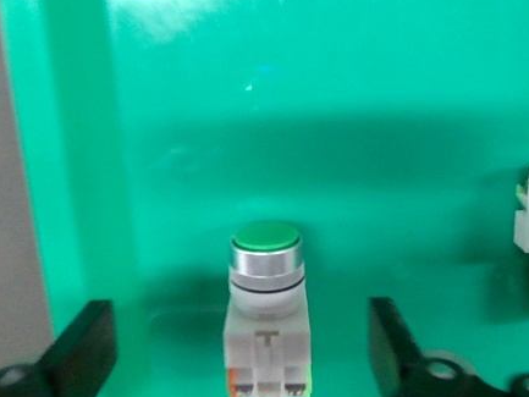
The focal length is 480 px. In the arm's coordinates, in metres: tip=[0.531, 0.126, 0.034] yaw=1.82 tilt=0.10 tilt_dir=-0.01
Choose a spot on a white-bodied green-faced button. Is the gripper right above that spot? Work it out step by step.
White-bodied green-faced button: at (266, 326)
Where the gripper would land: (242, 333)
Error right in the image: about 0.008 m
Error up in the image: about 0.002 m
Image right, in the arm's axes = (cos(yaw), sin(yaw)) = (cos(1.82), sin(1.82)) = (-0.247, 0.969)
Image up, in the arm's axes = (-sin(yaw), cos(yaw)) = (-0.969, -0.247)
Move = error right * image right + error up * image up = 0.008 * (-0.247, 0.969) + 0.002 * (-0.969, -0.247) = (-0.004, 0.007) m
Target = tip + move = (0.531, 0.126) + (-0.004, 0.007) = (0.527, 0.133) m
Length of the move = sqrt((-0.004)^2 + 0.007^2) = 0.008 m
Lined up (within 0.02 m)? 0.008 < 0.02, so yes
